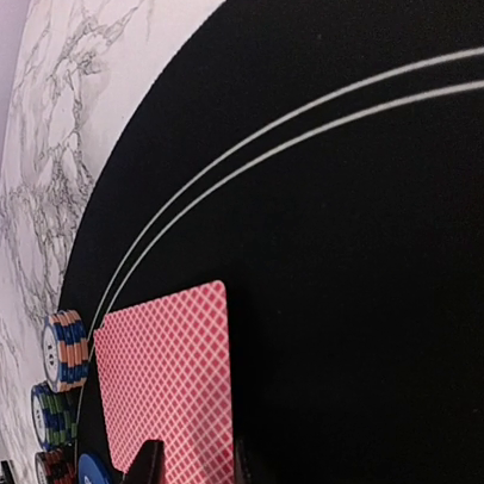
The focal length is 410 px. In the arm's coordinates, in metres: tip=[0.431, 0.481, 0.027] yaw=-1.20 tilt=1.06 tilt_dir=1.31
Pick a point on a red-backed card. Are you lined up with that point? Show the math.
Red-backed card: at (161, 347)
Where the gripper would land if lowered straight down: (215, 452)
Error right in the image: about -0.027 m
Error up in the image: about 0.024 m
Image right, in the arm's axes = (cos(yaw), sin(yaw)) = (cos(-1.20), sin(-1.20)) = (0.362, -0.932)
Image up, in the arm's axes = (-sin(yaw), cos(yaw)) = (0.932, 0.362)
Move = error right * image right + error up * image up = -0.027 * (0.362, -0.932) + 0.024 * (0.932, 0.362) = (0.013, 0.034) m
Goal = tip + move = (0.431, 0.481) + (0.013, 0.034) = (0.444, 0.515) m
Distance to move = sqrt(0.013^2 + 0.034^2) = 0.036 m
Lined up (within 0.02 m)? 0.036 >= 0.02, so no
